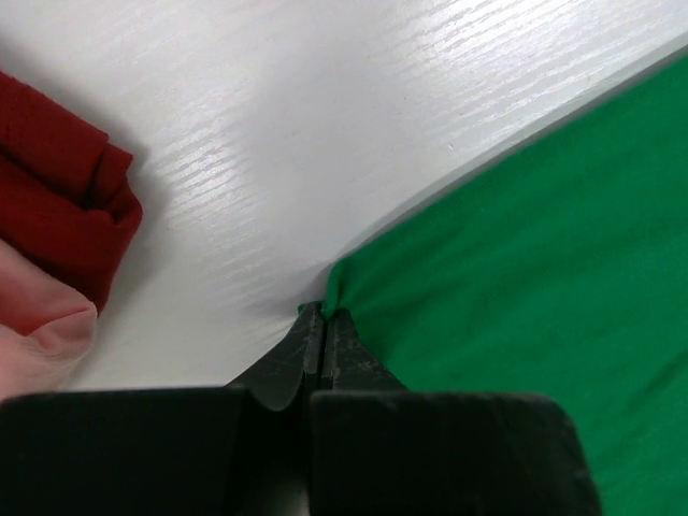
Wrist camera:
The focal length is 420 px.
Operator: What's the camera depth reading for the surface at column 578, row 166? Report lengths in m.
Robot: 0.137 metres
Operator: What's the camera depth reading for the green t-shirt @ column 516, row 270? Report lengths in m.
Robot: 0.149 metres
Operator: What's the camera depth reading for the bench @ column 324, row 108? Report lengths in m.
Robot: 0.126 metres
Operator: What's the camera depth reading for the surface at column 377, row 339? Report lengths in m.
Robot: 0.157 metres
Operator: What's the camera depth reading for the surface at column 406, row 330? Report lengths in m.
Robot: 0.156 metres
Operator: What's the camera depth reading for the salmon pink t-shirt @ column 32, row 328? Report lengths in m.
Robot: 0.102 metres
